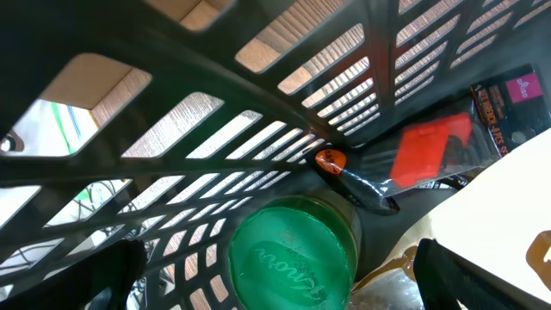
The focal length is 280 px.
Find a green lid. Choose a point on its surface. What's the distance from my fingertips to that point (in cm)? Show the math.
Where the fingertips would meet: at (273, 254), depth: about 9.5 cm
Green lid: at (294, 261), depth: about 13.7 cm
Ahead = object depth - fingertip depth = 13.7 - 9.5 = 4.2 cm
Right of the fingertips: about 1.0 cm
Down from the fingertips: about 1.8 cm
Total distance = sqrt(ahead^2 + right^2 + down^2) = sqrt(4.2^2 + 1.0^2 + 1.8^2) = 4.7 cm
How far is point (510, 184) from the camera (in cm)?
15.4
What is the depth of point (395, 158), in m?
0.17
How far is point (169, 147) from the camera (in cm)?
7.5
